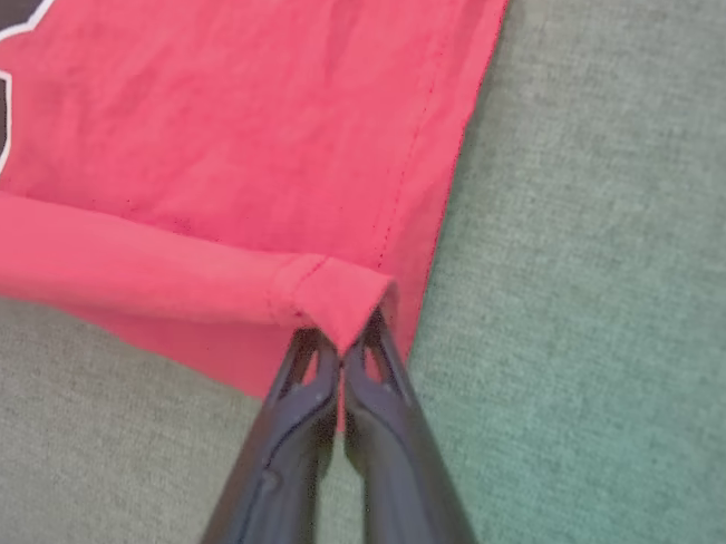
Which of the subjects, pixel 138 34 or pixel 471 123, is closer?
pixel 471 123

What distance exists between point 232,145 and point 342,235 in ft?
0.132

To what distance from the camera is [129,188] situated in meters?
0.155

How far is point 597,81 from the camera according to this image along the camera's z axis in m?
0.129

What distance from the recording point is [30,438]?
17.6cm

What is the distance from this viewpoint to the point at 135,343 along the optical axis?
15.9cm

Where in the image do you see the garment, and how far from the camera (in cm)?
[178, 26], 15.3 cm

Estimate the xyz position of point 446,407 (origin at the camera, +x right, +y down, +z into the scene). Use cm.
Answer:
(2.0, 3.3, 13.6)

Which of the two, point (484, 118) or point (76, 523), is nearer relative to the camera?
point (484, 118)

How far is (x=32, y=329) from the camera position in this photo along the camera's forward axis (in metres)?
0.171

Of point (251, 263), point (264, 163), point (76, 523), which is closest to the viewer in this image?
point (251, 263)

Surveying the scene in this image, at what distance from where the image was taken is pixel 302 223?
0.140 meters

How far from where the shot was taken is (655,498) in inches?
4.89

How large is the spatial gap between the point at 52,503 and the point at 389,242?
0.475 feet

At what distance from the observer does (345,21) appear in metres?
0.140

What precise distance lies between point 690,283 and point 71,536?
196mm

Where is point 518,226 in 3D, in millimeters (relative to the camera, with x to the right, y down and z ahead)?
(37, -11, 132)

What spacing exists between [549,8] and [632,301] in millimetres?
72
